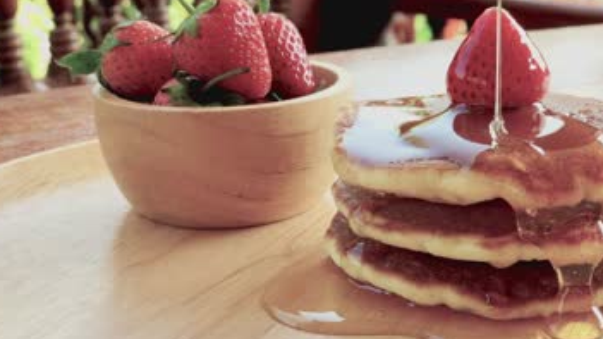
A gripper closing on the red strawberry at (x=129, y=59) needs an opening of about 2.6 cm.
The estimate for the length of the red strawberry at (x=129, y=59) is 4.0 cm.
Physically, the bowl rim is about 9.2 cm in length.
